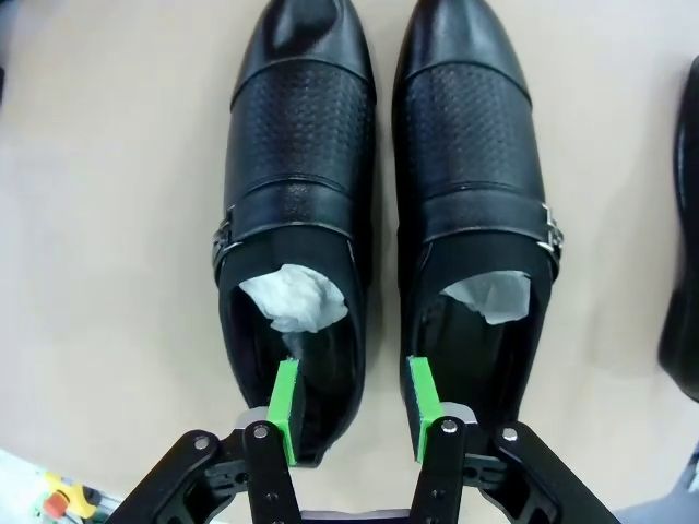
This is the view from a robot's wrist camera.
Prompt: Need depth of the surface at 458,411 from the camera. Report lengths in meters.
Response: ~0.112 meters

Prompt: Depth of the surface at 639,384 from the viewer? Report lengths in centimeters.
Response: ~26.6 centimeters

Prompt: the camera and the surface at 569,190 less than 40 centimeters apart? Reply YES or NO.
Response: YES

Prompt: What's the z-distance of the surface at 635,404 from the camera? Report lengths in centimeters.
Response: ~27.1 centimeters

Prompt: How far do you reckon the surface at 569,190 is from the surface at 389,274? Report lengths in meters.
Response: ~0.137 meters

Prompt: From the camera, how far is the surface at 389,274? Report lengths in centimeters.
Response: ~25.4 centimeters

